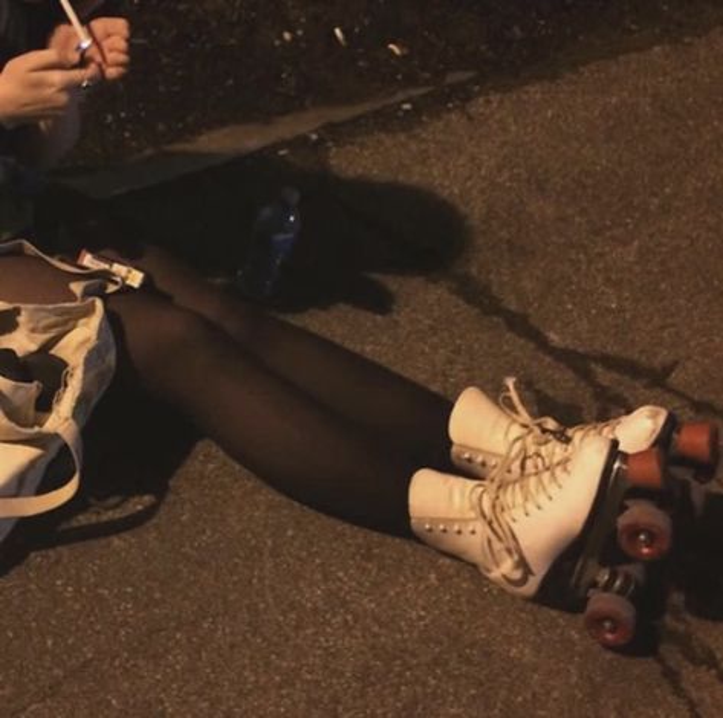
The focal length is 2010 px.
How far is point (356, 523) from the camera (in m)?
2.391
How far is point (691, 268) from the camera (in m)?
2.720
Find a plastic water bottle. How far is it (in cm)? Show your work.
Position in the image: (269, 246)
Edge pixels: (251, 298), (292, 188)
Size in the image = √((292 - 251)² + (298 - 188)²) = 117 px
Physical size ≈ 15.9 cm
Depth = focal length · physical size / size in the image = 2010 · 15.9 / 117 = 273.2 cm
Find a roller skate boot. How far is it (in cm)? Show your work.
Position in the image: (557, 529)
Edge pixels: (410, 511), (670, 541)
Size in the image = √((670 - 410)² + (541 - 511)²) = 262 px
Physical size ≈ 28.9 cm
Depth = focal length · physical size / size in the image = 2010 · 28.9 / 262 = 221.7 cm
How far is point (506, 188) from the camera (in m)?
2.852
